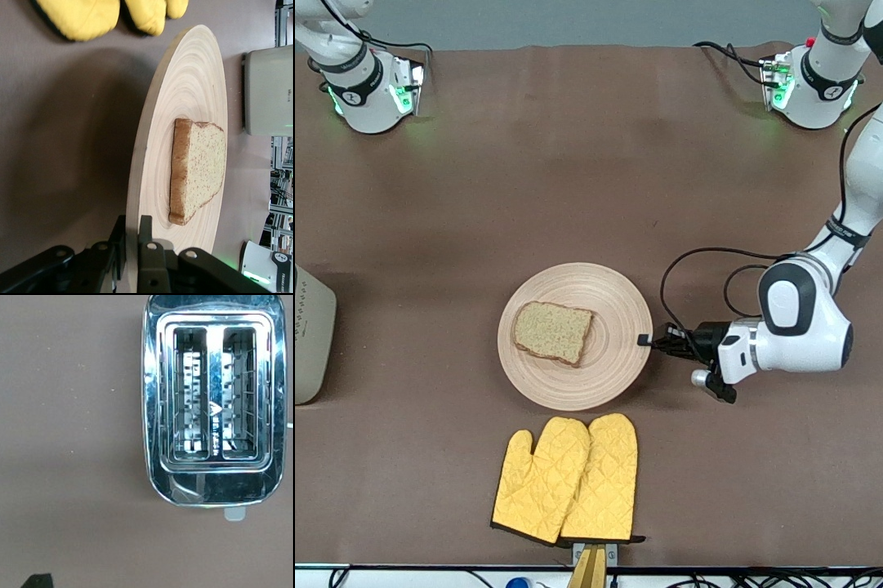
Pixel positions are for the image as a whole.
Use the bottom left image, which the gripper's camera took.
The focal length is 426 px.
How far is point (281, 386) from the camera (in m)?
0.457
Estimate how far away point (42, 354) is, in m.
0.614
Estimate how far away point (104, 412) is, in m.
0.625
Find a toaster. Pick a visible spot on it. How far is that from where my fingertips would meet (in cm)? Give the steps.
Where the fingertips would meet: pixel (179, 579), depth ≈ 16.4 cm
Toaster: pixel (214, 390), depth ≈ 44.8 cm
Ahead = object depth - fingertip depth = 44.8 - 16.4 = 28.4 cm
Right of the fingertips ≈ 1.8 cm
Down from the fingertips ≈ -9.6 cm
Distance = √(ahead² + right² + down²) = √(28.4² + 1.8² + (-9.6)²) = 30.0 cm
